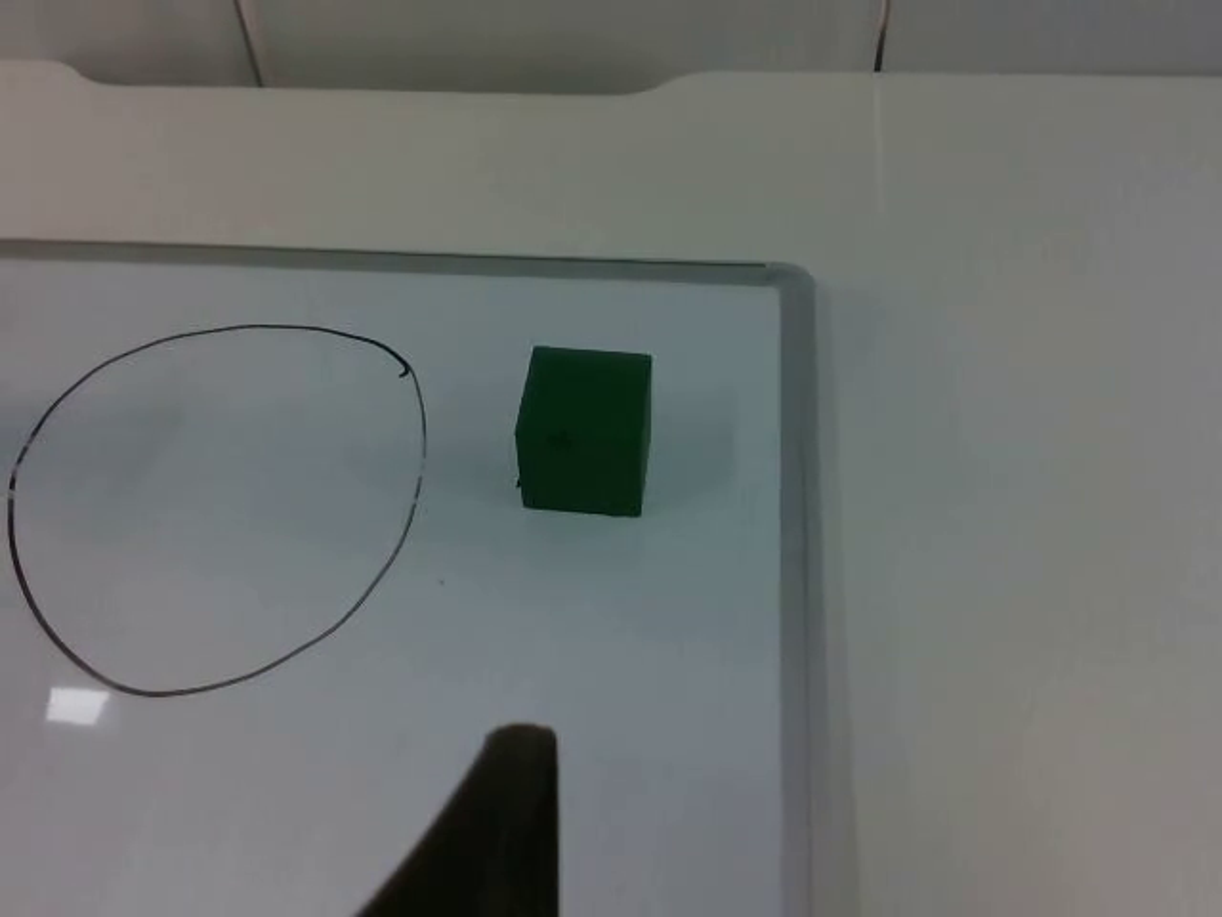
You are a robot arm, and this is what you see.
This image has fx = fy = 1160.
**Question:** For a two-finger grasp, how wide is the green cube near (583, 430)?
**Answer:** 52 millimetres

